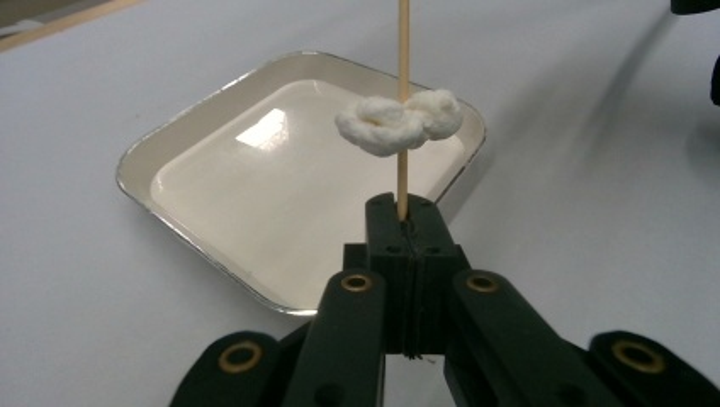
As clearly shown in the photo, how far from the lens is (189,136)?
212 millimetres

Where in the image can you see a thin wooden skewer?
(403,102)

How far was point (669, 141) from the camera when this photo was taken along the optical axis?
8.12 inches

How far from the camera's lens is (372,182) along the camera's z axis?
0.192 meters

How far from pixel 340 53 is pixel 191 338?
0.225 meters

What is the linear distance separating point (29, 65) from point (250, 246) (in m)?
0.274

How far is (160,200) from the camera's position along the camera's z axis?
7.45 inches

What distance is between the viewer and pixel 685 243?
164mm

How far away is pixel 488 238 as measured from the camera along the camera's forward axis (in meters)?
0.169

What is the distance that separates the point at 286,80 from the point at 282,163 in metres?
0.078

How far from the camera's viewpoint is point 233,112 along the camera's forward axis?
0.229 m

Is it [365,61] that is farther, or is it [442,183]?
[365,61]

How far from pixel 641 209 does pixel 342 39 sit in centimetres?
23.7

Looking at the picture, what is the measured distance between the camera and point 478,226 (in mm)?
174

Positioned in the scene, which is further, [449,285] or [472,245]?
[472,245]

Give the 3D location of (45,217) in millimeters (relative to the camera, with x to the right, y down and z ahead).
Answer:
(-162, 7, 187)

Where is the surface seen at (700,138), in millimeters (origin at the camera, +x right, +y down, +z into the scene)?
(192, -37, 207)

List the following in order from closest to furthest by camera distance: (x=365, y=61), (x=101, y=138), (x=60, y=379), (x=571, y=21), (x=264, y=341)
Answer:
1. (x=264, y=341)
2. (x=60, y=379)
3. (x=101, y=138)
4. (x=365, y=61)
5. (x=571, y=21)
